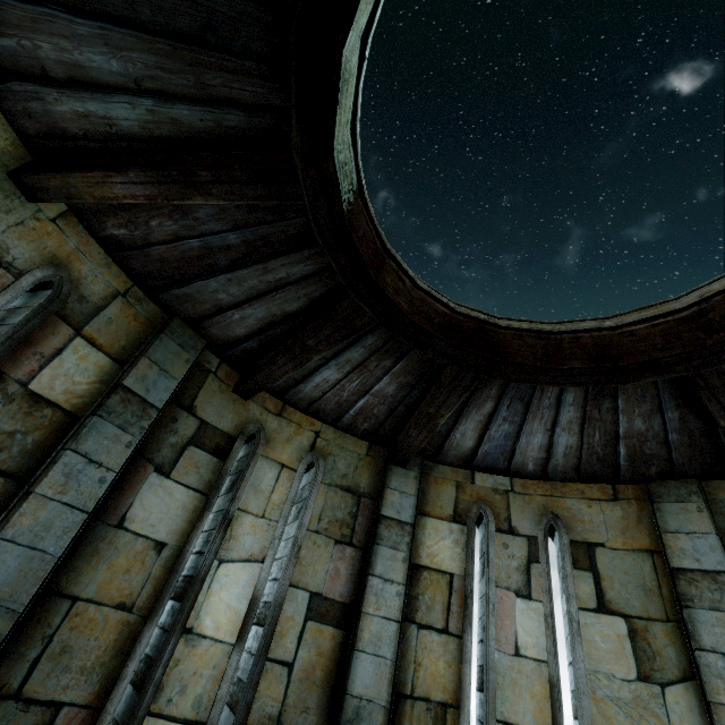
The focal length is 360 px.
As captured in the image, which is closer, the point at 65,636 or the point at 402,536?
the point at 65,636

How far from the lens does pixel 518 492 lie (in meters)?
5.25

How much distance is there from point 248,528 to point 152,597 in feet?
3.55

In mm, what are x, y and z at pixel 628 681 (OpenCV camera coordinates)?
(2712, 3256, 3701)

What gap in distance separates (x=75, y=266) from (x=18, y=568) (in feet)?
8.48

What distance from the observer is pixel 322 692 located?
3.79 m

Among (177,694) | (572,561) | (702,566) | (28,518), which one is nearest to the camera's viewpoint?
(28,518)

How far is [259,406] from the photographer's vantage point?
499cm

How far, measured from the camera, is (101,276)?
145 inches

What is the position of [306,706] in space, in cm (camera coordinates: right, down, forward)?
(-57, 350, 369)

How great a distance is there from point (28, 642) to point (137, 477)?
1.37m

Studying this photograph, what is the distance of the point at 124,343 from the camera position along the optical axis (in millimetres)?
3826

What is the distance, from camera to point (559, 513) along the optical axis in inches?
194

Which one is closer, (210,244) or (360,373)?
(210,244)

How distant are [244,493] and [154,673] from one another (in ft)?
5.65

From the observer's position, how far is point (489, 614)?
432 cm

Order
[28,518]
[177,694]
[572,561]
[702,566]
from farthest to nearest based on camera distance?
1. [572,561]
2. [702,566]
3. [177,694]
4. [28,518]

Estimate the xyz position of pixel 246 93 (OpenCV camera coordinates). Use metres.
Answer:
(-0.75, -1.73, 2.33)

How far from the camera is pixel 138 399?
12.2ft

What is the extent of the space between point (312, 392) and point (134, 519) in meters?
2.33

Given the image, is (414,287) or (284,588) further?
(284,588)

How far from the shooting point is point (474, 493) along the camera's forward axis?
531cm

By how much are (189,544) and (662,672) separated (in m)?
4.98
